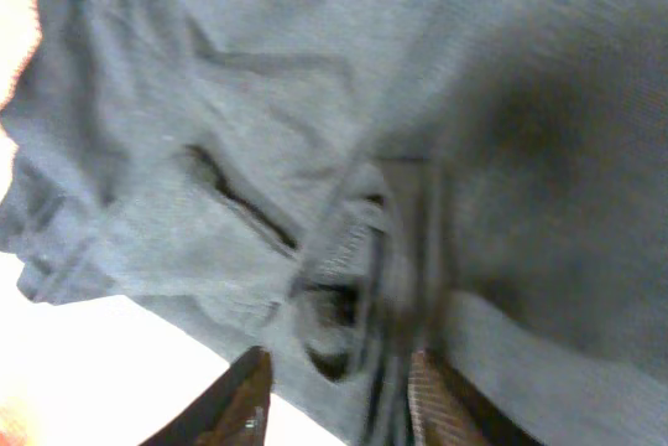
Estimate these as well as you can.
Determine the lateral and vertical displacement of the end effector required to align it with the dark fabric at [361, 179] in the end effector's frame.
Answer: 8 millimetres right and 23 millimetres up.
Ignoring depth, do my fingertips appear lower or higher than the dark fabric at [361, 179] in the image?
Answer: Lower.
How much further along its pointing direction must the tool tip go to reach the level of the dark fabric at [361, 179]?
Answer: 72 millimetres.
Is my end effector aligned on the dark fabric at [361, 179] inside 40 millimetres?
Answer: Yes.
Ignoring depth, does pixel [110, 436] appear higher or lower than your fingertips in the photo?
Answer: Lower.
